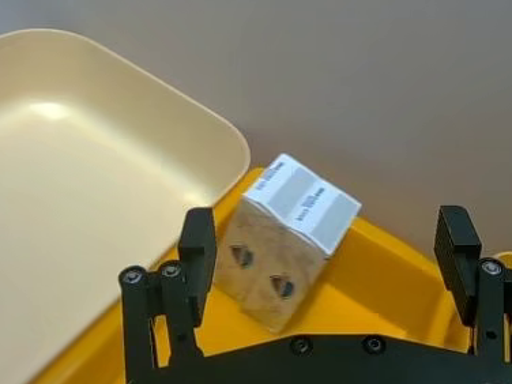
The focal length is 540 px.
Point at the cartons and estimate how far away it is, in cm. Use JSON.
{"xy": [285, 232], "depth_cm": 34.7}
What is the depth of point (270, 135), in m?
0.442
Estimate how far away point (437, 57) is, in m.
0.348
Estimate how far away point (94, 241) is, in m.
0.415
